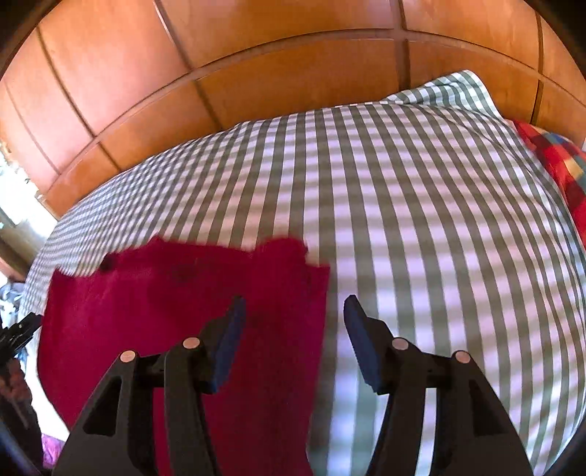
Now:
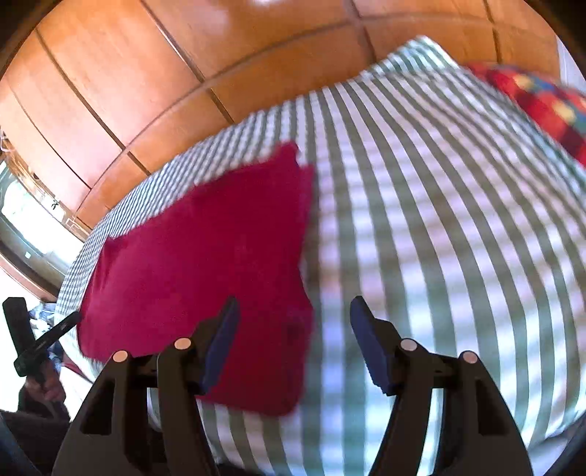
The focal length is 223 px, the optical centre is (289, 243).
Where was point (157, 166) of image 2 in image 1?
[127, 161]
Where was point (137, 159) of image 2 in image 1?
[107, 151]
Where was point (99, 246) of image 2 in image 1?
[62, 246]
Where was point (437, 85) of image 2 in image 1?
[480, 139]
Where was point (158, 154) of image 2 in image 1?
[130, 148]
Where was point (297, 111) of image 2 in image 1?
[306, 131]
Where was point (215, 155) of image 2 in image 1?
[193, 172]
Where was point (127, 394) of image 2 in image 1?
on the gripper
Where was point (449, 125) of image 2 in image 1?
[495, 209]
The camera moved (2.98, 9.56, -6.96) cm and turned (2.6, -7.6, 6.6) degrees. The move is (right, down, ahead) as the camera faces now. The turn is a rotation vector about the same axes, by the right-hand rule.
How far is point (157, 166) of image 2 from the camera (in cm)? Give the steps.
In image 1: (127, 161)
Lens distortion: too large to triangulate
Estimated depth ≈ 59.2 cm
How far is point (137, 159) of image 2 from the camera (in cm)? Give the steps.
In image 1: (107, 151)
Lens distortion: too large to triangulate
Estimated depth ≈ 56.3 cm
